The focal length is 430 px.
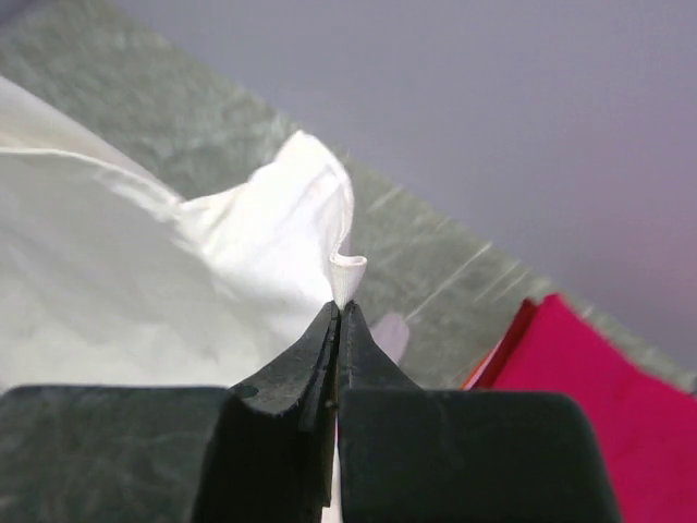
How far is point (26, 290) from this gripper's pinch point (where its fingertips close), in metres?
0.264

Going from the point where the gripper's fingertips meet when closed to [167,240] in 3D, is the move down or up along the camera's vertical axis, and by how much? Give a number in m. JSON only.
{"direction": "up", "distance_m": 0.031}

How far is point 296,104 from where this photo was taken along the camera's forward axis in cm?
61.6

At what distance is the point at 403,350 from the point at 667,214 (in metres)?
0.319

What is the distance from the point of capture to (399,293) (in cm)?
57.2

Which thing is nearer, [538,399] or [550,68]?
[538,399]

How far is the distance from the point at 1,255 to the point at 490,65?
41.2 cm

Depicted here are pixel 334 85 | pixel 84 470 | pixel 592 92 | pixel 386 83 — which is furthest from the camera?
pixel 334 85

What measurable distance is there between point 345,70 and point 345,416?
526 mm

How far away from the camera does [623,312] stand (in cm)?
56.4

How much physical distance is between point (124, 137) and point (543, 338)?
0.613m

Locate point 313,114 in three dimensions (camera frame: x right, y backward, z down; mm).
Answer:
(-64, -617, -208)

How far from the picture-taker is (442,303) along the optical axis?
57.3 cm

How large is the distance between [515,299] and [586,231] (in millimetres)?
140

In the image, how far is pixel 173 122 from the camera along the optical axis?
2.047 feet

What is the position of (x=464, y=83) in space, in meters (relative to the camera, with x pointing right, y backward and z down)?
(0.105, -0.419, -0.173)

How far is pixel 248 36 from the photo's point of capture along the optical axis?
0.558m

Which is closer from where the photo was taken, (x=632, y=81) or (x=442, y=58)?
(x=632, y=81)

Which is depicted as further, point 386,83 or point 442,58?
point 386,83

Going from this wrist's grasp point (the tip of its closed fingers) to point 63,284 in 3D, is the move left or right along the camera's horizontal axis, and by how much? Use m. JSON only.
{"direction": "left", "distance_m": 0.199}

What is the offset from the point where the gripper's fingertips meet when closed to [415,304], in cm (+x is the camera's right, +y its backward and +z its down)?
(8.2, -42.0, 4.2)

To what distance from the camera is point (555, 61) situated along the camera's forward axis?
34.7cm

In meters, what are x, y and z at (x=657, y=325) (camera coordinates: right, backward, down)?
(0.385, -0.544, 0.085)

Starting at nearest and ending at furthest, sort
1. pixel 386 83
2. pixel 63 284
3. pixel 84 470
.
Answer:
pixel 84 470 < pixel 63 284 < pixel 386 83

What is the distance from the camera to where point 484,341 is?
562mm

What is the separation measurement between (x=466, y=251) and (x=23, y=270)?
0.493 metres

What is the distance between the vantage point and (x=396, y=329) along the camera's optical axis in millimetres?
556
